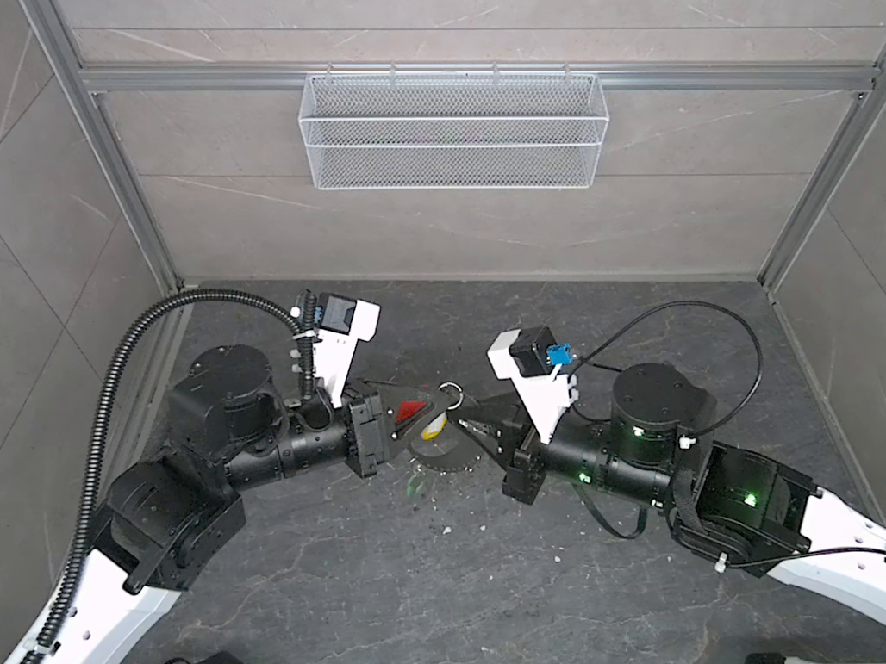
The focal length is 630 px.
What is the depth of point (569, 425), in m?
0.526
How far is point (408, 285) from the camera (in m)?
1.222
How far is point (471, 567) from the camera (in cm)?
87.8
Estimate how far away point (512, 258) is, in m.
1.235
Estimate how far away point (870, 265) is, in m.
1.003
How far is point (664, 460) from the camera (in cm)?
46.1
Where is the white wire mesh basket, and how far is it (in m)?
(492, 139), 0.900 m
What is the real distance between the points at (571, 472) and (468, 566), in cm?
42.2
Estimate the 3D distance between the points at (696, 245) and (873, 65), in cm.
38.4
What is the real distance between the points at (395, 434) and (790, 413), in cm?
80.7
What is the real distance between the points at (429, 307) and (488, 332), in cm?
12.4
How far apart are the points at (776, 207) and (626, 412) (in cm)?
88.9
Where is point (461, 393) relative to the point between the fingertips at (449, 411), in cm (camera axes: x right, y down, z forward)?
1.1, -1.9, -2.2
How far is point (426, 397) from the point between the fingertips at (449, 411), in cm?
4.6
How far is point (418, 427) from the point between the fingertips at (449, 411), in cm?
4.8
